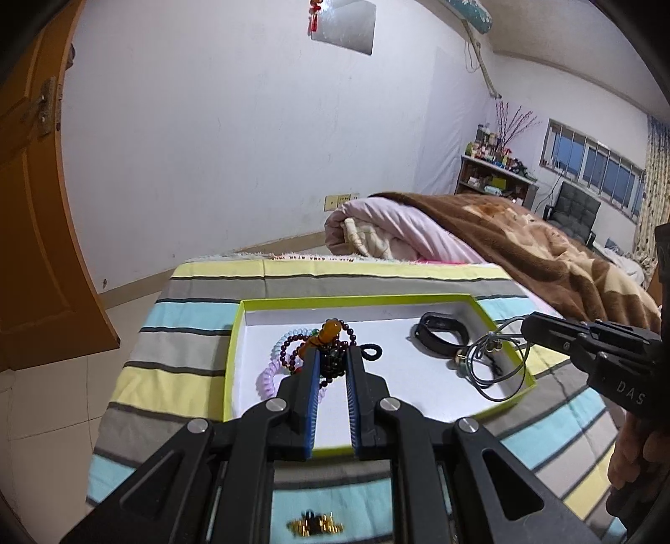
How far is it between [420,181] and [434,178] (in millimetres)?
213

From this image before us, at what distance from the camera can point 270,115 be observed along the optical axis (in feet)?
3.111

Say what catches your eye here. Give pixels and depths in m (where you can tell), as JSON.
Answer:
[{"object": "purple hair tie", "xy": [268, 377]}, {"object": "green-rimmed tray", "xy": [356, 299], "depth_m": 0.273}, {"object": "thin grey cord necklace", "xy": [490, 360]}, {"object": "striped cloth", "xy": [189, 301], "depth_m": 0.279}, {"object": "bead bracelet", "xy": [293, 350]}]

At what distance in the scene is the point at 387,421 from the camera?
73mm

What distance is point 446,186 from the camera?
79.30 inches

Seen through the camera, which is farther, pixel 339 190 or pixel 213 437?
pixel 339 190

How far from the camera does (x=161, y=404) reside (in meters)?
0.168

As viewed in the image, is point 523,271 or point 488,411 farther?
point 523,271

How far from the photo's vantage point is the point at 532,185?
1.564 metres

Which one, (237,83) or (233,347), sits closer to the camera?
(233,347)

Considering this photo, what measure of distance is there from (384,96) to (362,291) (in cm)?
145.2

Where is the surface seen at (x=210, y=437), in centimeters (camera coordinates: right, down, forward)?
(-3.7, 4.5, 6.2)

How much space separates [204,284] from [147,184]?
878 millimetres

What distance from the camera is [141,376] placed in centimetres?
18.4

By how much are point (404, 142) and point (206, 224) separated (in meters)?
1.334

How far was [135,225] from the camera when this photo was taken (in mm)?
850

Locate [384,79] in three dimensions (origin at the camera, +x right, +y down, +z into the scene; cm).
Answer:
(31.2, -122.2, 111.6)

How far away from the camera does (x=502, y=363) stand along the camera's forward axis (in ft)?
0.762
